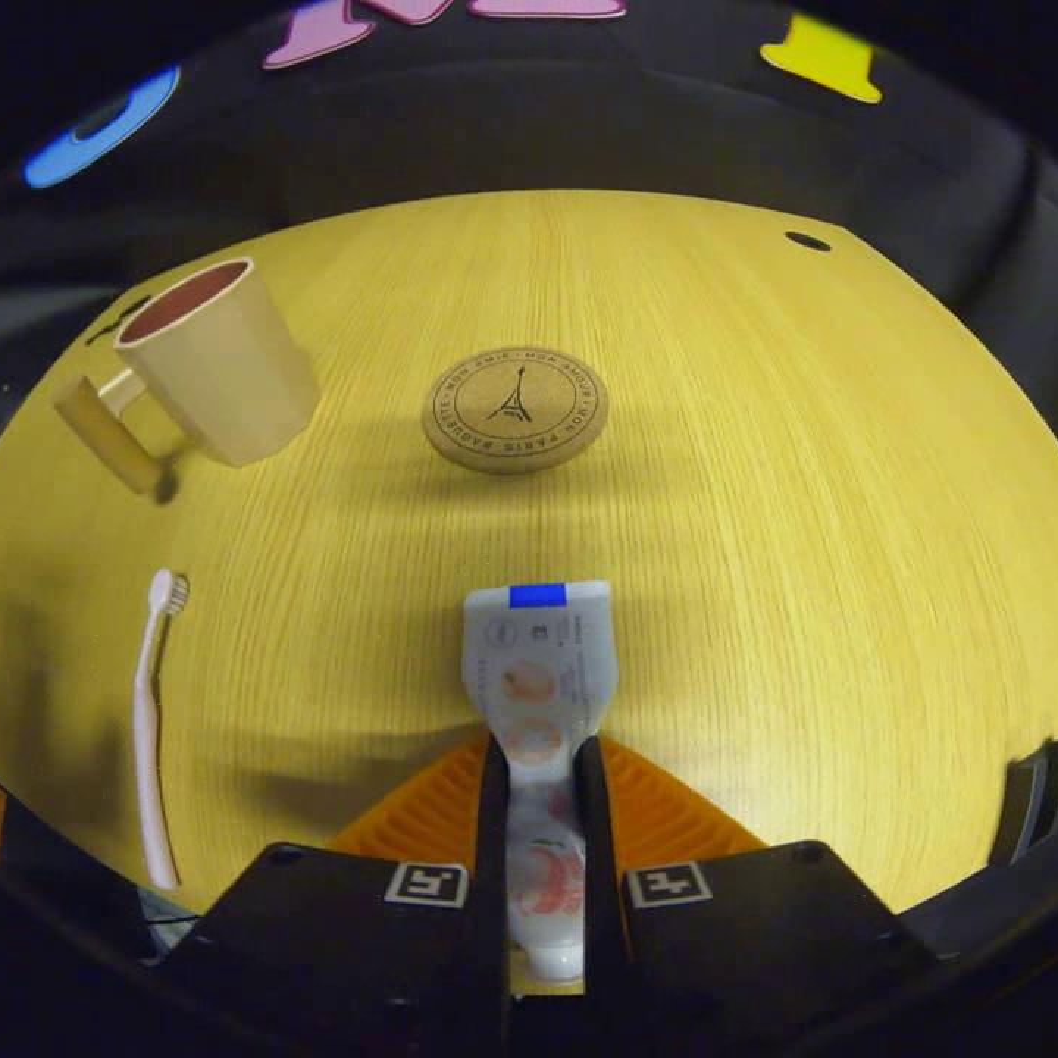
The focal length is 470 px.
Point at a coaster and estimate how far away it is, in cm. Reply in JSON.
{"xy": [515, 416], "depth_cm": 22.5}
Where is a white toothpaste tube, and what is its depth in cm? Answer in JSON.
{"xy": [541, 641], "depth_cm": 14.0}
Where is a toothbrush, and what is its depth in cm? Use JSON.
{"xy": [168, 585], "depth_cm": 17.4}
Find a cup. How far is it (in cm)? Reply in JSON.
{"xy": [213, 357], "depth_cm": 15.4}
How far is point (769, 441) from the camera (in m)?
0.210
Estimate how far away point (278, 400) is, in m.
0.200
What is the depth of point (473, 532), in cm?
19.2
